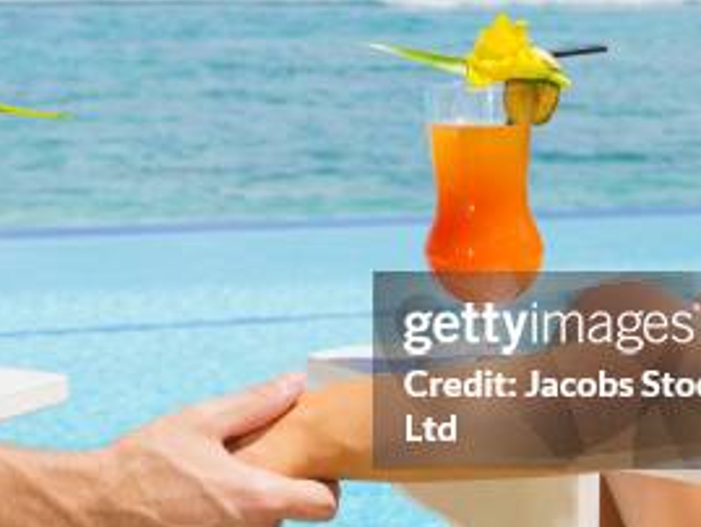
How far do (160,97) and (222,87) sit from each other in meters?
0.49

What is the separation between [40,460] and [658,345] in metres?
0.46

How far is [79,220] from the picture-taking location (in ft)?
23.3

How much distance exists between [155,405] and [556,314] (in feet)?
8.41

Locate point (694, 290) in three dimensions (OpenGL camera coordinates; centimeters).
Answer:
(26, -2, -134)

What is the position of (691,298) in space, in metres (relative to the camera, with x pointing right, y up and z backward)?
(0.26, -0.03, -1.32)

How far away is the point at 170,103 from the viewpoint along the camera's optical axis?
10.1 metres

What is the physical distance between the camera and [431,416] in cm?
130

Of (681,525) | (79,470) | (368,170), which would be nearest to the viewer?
(79,470)

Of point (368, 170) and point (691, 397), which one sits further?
point (368, 170)

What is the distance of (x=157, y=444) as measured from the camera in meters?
1.25

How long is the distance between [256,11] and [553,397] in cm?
1311

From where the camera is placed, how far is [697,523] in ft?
4.92

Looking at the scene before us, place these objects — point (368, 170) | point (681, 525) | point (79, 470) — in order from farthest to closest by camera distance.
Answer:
point (368, 170), point (681, 525), point (79, 470)

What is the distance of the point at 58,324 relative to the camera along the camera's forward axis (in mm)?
4541

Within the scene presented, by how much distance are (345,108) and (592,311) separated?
28.6 feet

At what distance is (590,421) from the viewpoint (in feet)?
4.19

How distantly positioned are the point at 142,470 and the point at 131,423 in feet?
8.14

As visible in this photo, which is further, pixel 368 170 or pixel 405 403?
pixel 368 170

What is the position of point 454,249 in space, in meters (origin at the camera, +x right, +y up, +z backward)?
(0.10, 0.01, -1.64)

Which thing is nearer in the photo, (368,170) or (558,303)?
(558,303)

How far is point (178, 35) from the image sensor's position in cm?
1285

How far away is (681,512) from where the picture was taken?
152 centimetres
